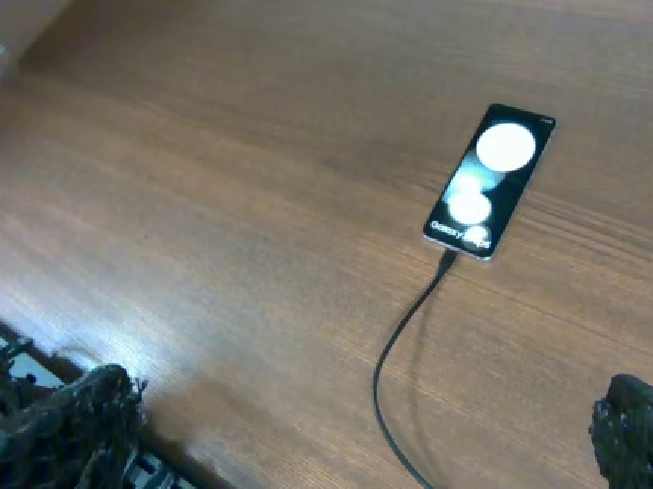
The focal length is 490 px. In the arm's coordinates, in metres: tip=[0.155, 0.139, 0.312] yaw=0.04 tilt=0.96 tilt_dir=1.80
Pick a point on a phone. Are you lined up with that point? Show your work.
Phone: at (464, 226)
Spot straight below the gripper: (486, 462)
Offset right in the picture ≈ 0.001 m
Offset up in the picture ≈ 0.199 m
Picture right, in the arm's axes = (cos(yaw), sin(yaw)) = (cos(0.04), sin(0.04)) = (0.999, 0.040)
Picture up, in the arm's axes = (-sin(yaw), cos(yaw)) = (-0.040, 0.999)
Move = offset right * picture right + offset up * picture up = 0.001 * (0.999, 0.040) + 0.199 * (-0.040, 0.999) = (-0.007, 0.199) m
Target = tip + move = (0.155, 0.139) + (-0.007, 0.199) = (0.148, 0.338) m
Length of the move = sqrt((-0.007)^2 + 0.199^2) = 0.199 m
Lined up (within 0.02 m)? 0.199 >= 0.02, so no
